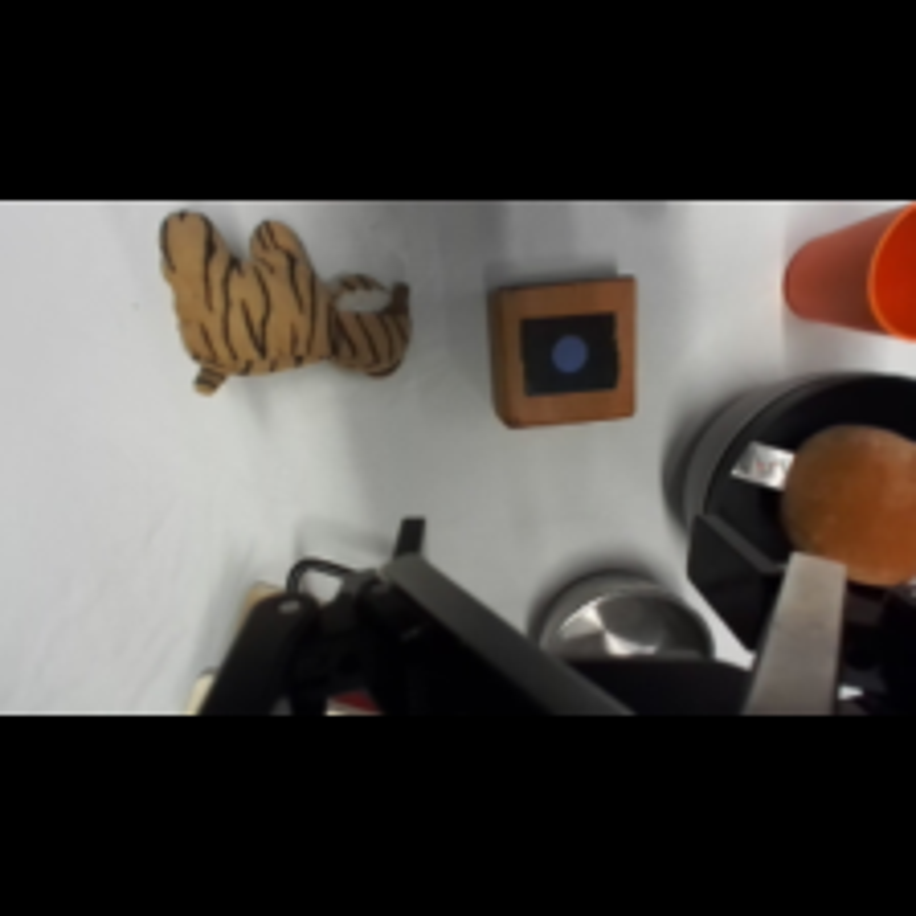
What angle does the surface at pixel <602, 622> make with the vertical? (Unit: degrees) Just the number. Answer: 87
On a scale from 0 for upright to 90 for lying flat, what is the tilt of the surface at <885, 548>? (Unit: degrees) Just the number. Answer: 55
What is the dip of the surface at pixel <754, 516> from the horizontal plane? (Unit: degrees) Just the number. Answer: 3
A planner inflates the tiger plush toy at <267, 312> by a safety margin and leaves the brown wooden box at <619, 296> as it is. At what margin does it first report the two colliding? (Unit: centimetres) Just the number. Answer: 5.1
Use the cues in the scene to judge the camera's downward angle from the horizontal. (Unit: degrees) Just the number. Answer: 74
